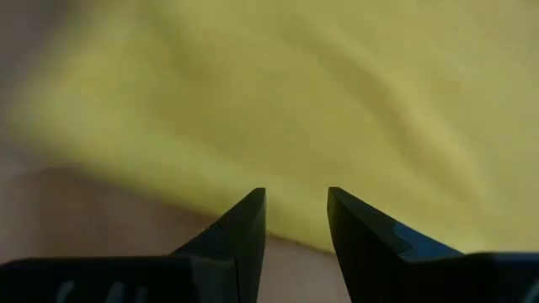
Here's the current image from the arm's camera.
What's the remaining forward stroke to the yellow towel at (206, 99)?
Close to 38mm.
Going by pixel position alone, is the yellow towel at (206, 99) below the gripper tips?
No.
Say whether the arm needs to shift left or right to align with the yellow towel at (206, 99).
Going by the photo, left.
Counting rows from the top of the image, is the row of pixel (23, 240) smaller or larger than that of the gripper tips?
The row number is larger for pixel (23, 240).
